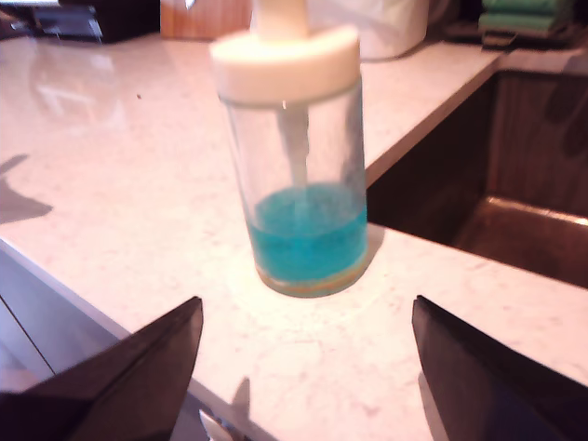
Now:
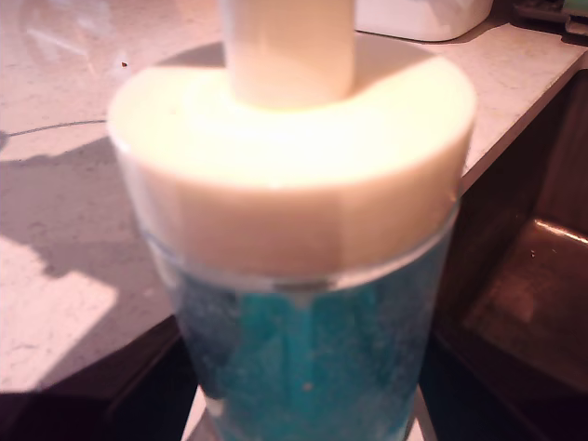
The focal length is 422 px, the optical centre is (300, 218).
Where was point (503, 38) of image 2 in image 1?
[436, 52]
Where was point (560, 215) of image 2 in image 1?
[506, 191]
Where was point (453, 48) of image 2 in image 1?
[398, 63]
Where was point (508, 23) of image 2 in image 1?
[441, 42]
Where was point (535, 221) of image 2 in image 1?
[487, 199]
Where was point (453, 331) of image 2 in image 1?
on the gripper
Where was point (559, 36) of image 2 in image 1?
[480, 48]
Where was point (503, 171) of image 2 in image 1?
[444, 149]
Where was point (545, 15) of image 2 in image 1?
[467, 32]
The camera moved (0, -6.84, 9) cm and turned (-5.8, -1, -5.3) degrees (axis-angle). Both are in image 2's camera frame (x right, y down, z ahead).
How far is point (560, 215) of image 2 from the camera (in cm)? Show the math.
Match in image 1: (506, 191)
Lens distortion: small
Without the rotation = (506, 191) rotated by (5.8, 1, 5.3) degrees = (521, 167)
Shift in y = 167 - 215 = -48 px
Pixels from centre = 167 - 218 = -51 px
Depth = (focal length * move down - pixels from centre * move ahead) / shift = (422 * (-6.84) - (-51) * 9) / (-48) = (-2886.48 - (-459)) / (-48) = -2427.48 / (-48) = 50.6 cm
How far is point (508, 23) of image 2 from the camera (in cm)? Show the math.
Match in image 1: (441, 42)
Lens distortion: small
Without the rotation = (441, 42) rotated by (5.8, 1, 5.3) degrees = (475, 3)
Shift in x = 475 - 508 = -33 px
Pixels from centre = 475 - 300 = 175 px
Depth = (focal length * move right - pixels from centre * move ahead) / shift = (422 * 0 - 175 * 9) / (-33) = (0 - 1575) / (-33) = -1575 / (-33) = 47.7 cm
